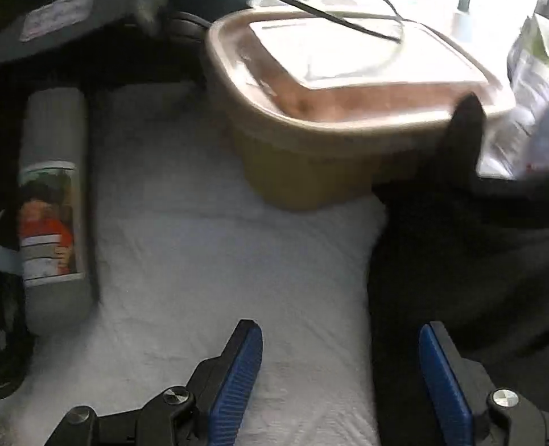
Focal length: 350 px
* **distance from the grey can at (52, 206) to the black pants at (544, 274):** 204 mm
* **depth to the brown lidded container at (345, 92):** 136 mm
* **measured depth of the black pants at (544, 274):** 116 mm
* **relative depth the spot at (207, 12) wrt the grey can at (52, 206):** 66 mm
